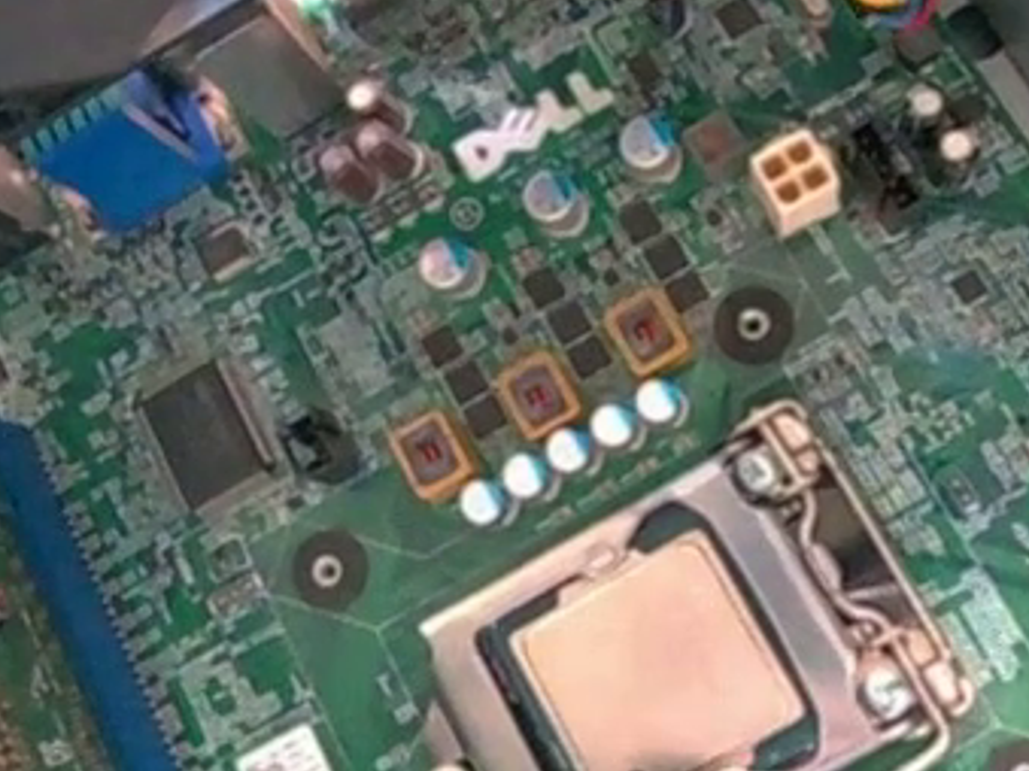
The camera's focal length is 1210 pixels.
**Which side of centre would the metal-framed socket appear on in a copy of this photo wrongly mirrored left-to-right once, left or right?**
Left.

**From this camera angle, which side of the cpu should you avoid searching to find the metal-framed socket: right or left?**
Left.

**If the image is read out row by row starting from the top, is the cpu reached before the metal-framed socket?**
No.

